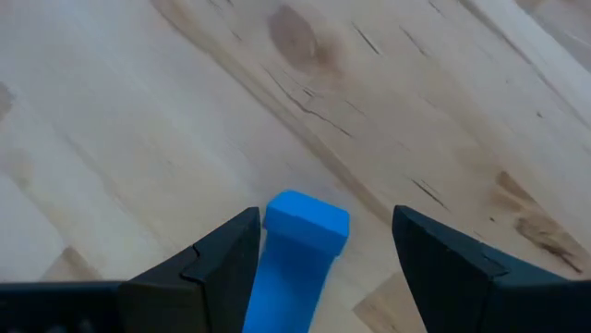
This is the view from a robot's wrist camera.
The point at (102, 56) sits 6 inches from the camera.
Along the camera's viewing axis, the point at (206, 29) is 5 inches out.
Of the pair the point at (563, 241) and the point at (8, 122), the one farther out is the point at (8, 122).
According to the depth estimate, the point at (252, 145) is 5 inches from the camera.
